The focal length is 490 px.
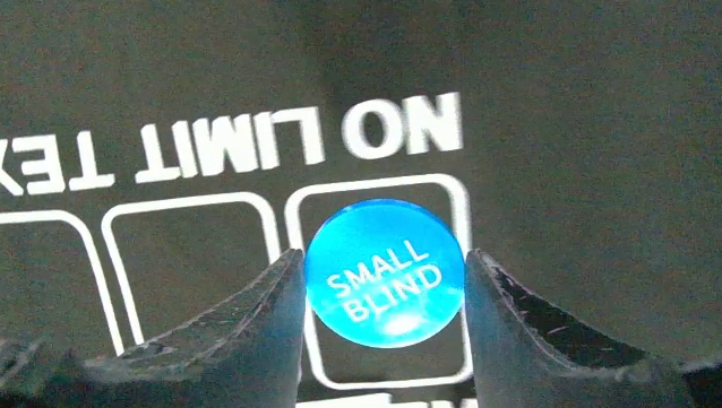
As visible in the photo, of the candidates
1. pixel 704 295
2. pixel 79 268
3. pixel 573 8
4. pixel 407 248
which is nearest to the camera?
pixel 407 248

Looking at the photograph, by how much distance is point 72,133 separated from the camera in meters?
0.203

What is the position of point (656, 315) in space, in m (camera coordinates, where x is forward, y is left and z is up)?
(0.198, -0.125, -0.047)

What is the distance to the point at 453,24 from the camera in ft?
0.588

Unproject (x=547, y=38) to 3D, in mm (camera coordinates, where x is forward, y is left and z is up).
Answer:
(177, -69, 62)

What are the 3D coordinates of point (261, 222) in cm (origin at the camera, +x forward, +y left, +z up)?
(20.4, 4.1, -0.8)

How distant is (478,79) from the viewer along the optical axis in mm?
183

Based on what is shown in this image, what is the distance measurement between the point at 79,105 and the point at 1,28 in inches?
1.57

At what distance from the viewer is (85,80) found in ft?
0.648

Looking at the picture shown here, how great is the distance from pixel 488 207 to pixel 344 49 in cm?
8.4

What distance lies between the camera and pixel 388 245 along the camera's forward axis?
133 mm

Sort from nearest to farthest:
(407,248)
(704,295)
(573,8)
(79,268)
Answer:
(407,248) → (573,8) → (704,295) → (79,268)

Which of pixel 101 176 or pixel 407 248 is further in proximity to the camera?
pixel 101 176

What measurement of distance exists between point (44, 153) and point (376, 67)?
14.1cm

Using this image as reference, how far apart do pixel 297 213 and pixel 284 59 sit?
6.1cm

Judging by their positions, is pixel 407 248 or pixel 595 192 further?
pixel 595 192

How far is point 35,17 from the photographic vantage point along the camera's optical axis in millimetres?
193

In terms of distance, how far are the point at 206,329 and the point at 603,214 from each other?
16.2 cm

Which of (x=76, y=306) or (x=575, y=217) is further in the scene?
(x=76, y=306)

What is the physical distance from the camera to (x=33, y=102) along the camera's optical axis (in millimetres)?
201

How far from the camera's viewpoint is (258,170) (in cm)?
19.9

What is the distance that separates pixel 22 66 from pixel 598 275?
24.7 centimetres

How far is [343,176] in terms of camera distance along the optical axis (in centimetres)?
19.7
